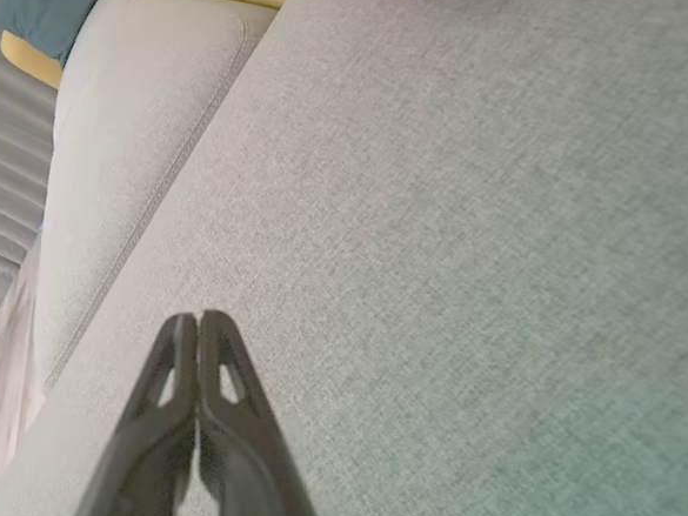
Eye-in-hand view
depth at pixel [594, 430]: 0.142 meters
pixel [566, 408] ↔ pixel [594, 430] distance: 0.007 meters
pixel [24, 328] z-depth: 2.649 meters
